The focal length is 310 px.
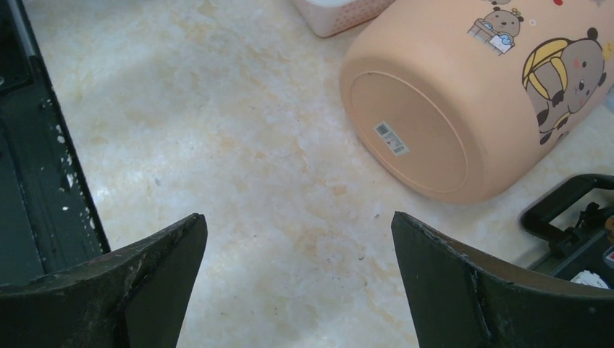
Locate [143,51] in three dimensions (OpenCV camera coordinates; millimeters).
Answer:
(-240, -181, 453)

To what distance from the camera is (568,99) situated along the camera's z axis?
23.9 centimetres

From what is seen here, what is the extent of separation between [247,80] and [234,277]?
26.7 cm

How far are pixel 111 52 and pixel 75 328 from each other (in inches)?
19.71

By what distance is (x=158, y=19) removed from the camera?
47.3 centimetres

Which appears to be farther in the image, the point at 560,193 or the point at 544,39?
the point at 560,193

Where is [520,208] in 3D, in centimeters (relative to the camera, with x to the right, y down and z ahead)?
(28.2, 4.3, 40.9)

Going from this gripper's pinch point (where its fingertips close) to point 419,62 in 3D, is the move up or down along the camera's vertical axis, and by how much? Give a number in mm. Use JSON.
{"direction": "up", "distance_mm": 107}

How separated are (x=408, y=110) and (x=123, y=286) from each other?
0.847 ft

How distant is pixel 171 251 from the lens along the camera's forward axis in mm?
108

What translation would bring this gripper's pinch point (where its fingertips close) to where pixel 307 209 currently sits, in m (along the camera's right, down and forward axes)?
(0.004, 0.022, 0.244)

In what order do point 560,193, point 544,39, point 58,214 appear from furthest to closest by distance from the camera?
point 560,193 > point 58,214 > point 544,39

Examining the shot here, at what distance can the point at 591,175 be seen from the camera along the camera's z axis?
40.5 cm

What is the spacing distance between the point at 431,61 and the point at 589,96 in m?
0.14

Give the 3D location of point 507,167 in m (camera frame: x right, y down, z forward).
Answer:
(0.161, -0.007, 0.249)

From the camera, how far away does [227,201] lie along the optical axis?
0.39m

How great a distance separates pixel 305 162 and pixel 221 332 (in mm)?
223

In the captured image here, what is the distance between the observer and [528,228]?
1.249 feet

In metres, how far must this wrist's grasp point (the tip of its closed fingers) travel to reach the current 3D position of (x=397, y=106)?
0.18

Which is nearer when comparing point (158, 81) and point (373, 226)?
point (373, 226)

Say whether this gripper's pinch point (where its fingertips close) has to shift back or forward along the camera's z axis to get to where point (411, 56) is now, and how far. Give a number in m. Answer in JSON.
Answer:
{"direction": "forward", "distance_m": 0.091}

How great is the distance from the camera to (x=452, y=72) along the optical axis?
22.6cm

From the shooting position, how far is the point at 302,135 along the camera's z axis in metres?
0.42

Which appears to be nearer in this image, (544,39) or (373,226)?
(544,39)

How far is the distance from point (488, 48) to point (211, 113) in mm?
332

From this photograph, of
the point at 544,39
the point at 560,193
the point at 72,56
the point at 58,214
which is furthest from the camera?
the point at 72,56

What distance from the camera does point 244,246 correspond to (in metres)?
0.38
